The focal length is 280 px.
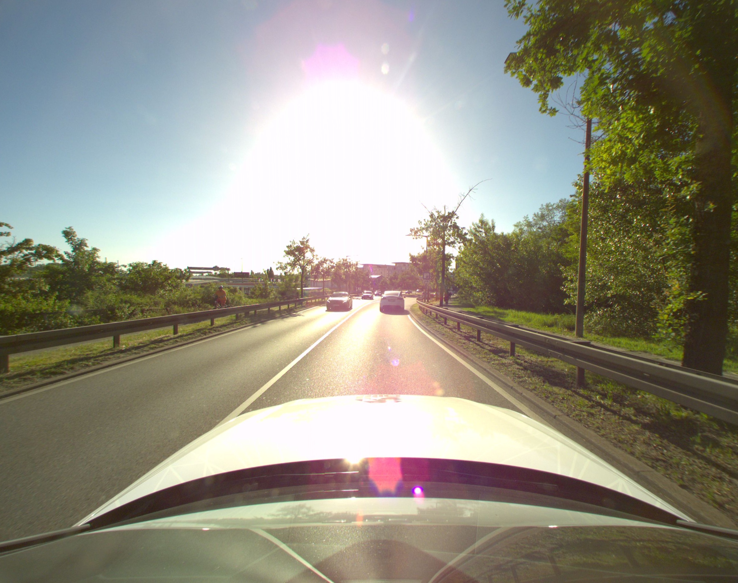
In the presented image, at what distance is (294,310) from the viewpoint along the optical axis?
64.7 ft

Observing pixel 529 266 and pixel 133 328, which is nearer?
pixel 133 328

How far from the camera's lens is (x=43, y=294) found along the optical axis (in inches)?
416

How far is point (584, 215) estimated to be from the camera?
34.3 feet

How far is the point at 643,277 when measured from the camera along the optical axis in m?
9.23

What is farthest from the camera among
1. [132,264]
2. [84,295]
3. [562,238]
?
[562,238]

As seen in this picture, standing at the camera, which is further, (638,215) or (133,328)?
(638,215)

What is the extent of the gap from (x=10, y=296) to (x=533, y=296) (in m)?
27.3

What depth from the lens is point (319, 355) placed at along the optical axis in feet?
22.0

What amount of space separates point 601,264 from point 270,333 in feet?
38.4

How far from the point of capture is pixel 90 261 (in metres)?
12.4

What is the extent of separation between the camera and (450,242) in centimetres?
1583

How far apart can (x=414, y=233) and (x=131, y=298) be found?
13.3 metres

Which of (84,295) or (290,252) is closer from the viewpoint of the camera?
(84,295)

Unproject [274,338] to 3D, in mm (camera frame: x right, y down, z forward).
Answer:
(-3241, 1575, 8970)

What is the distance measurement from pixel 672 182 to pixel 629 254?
10074mm

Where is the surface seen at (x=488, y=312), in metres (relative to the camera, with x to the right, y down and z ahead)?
(7.87, 1.51, 18.98)

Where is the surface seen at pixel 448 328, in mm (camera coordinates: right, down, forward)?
(2801, 1467, 10482)

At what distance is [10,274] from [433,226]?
52.5ft

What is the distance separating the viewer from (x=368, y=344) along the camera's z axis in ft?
26.2

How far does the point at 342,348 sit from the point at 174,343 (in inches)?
187

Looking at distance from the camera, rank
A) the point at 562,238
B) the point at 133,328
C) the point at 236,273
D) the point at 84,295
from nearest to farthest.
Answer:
the point at 133,328 → the point at 84,295 → the point at 562,238 → the point at 236,273

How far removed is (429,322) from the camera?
12806 mm
